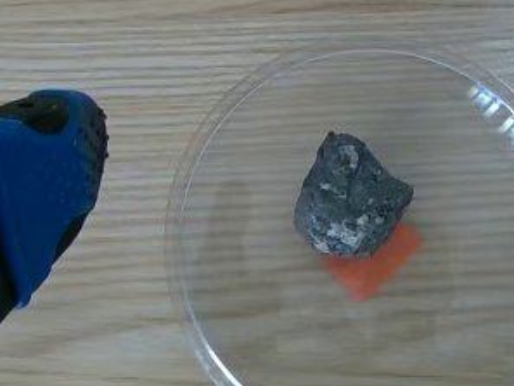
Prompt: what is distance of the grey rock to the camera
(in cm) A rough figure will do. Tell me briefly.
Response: Somewhere near 15 cm.

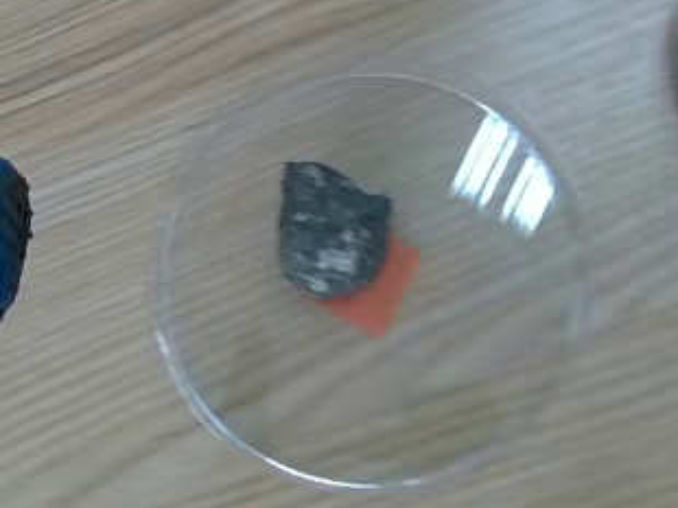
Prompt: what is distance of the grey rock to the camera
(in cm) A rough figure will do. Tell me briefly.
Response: Somewhere near 18 cm.

